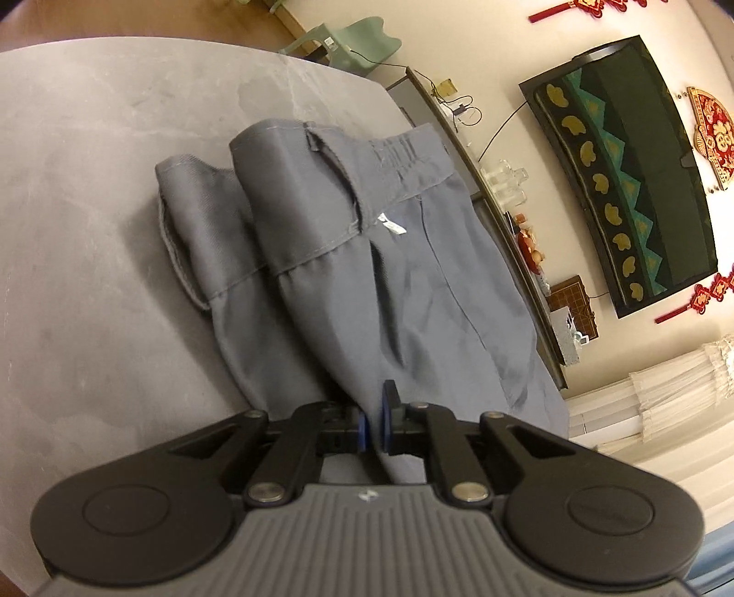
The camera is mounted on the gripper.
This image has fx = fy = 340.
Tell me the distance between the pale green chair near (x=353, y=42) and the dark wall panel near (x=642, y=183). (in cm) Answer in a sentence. The Euclidean distance from the pale green chair near (x=353, y=42) to the dark wall panel near (x=642, y=183) measures 170.3 cm.
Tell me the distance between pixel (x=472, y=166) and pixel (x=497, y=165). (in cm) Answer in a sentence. The Euclidean distance from pixel (x=472, y=166) to pixel (x=497, y=165) measures 19.3 cm.
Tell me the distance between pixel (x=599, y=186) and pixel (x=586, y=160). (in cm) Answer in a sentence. The Euclidean distance from pixel (x=599, y=186) to pixel (x=586, y=160) measures 15.0 cm.
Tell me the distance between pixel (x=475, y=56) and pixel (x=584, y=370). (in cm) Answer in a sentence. The Euclidean distance from pixel (x=475, y=56) to pixel (x=584, y=370) measures 209.1 cm.
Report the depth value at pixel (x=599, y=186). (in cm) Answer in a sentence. The camera sees pixel (x=599, y=186) at a depth of 138.5 cm.
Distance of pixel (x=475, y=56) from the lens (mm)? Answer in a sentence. From where the picture was taken, pixel (x=475, y=56) is about 1364 mm away.
